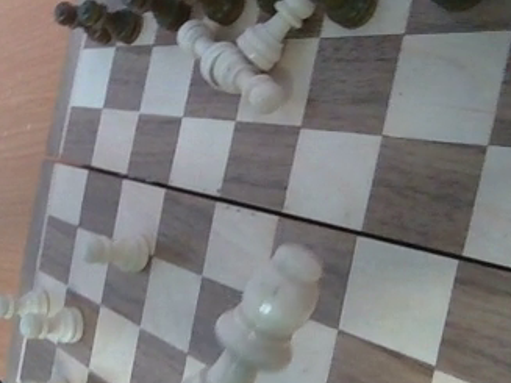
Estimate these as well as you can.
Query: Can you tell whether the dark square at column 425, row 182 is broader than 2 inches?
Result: No
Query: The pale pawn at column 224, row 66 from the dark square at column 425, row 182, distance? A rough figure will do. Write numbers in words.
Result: Three inches
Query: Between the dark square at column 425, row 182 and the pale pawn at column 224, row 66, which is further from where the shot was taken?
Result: The pale pawn
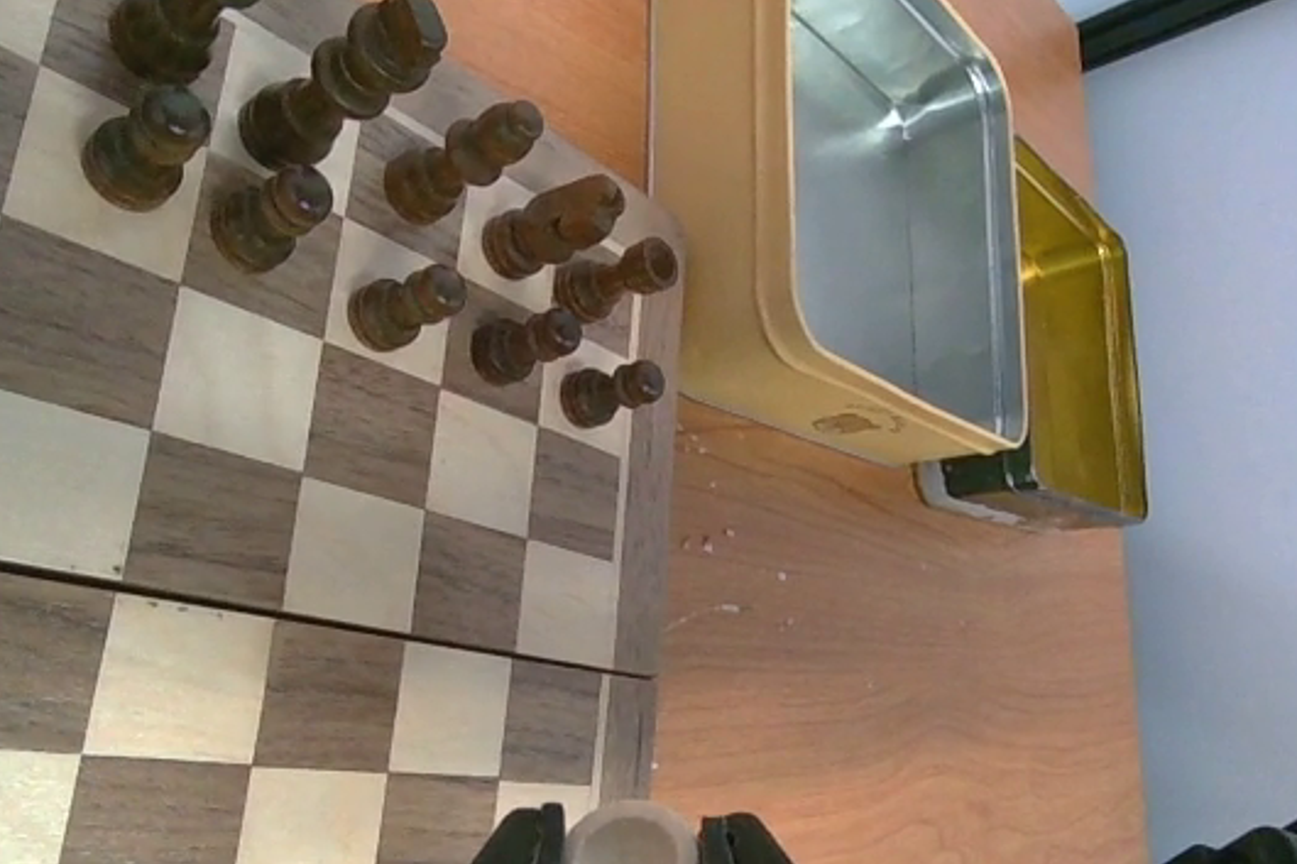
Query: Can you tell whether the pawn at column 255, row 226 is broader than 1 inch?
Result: No
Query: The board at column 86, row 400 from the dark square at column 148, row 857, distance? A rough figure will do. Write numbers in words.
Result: Three inches
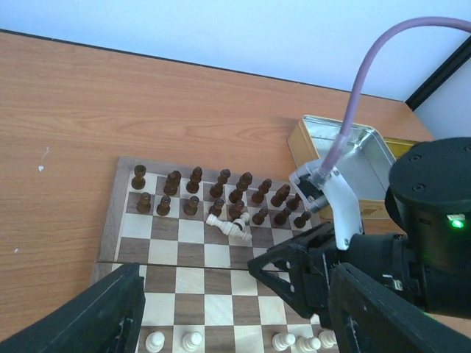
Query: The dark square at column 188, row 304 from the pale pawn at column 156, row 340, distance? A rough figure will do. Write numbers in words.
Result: Two inches
